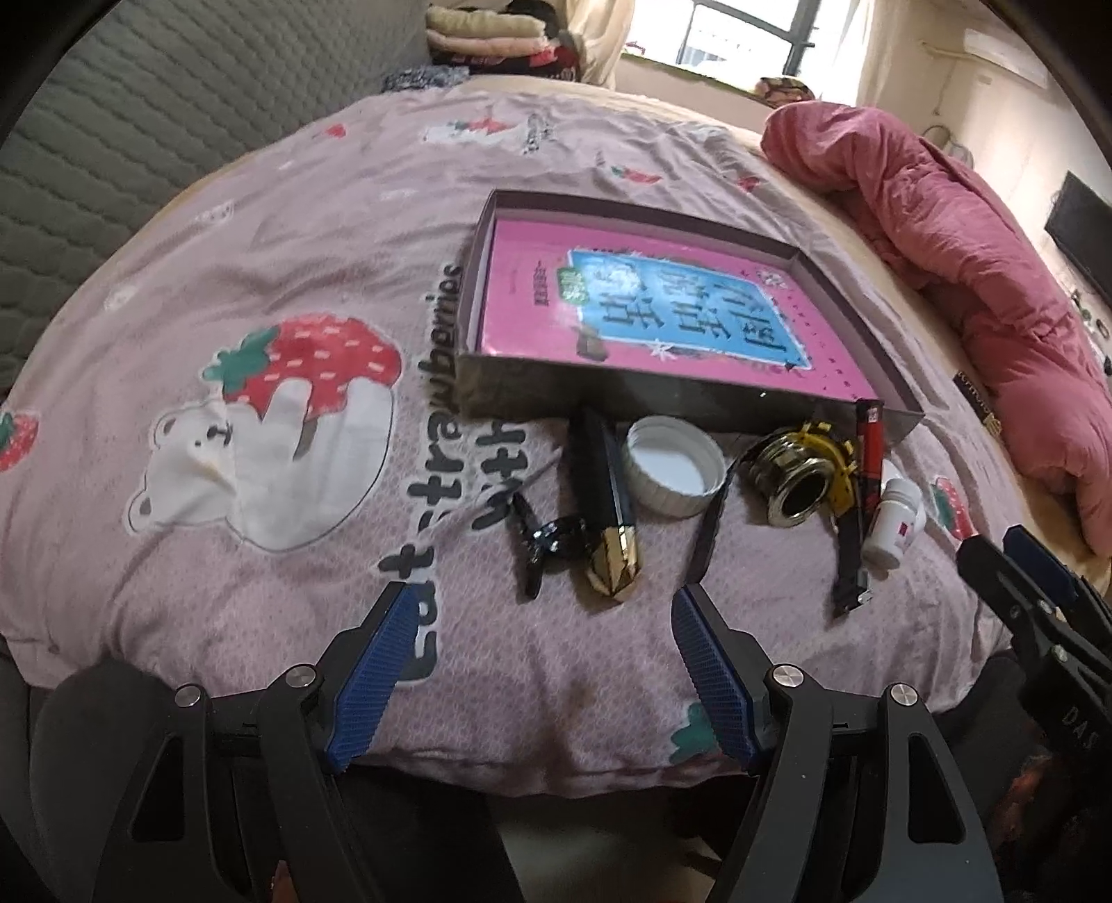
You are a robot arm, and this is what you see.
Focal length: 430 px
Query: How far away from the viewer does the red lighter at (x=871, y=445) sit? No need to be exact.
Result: About 19 centimeters from the camera.
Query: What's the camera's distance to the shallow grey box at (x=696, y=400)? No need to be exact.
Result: The depth is 20 centimeters.
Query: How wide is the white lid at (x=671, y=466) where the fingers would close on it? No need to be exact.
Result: Around 5 centimeters across.
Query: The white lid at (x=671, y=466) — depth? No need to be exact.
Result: Roughly 20 centimeters.
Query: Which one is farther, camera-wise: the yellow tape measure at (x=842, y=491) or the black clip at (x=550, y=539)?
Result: The yellow tape measure is more distant.
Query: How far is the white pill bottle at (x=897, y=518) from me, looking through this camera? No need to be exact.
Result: Close to 17 centimeters.
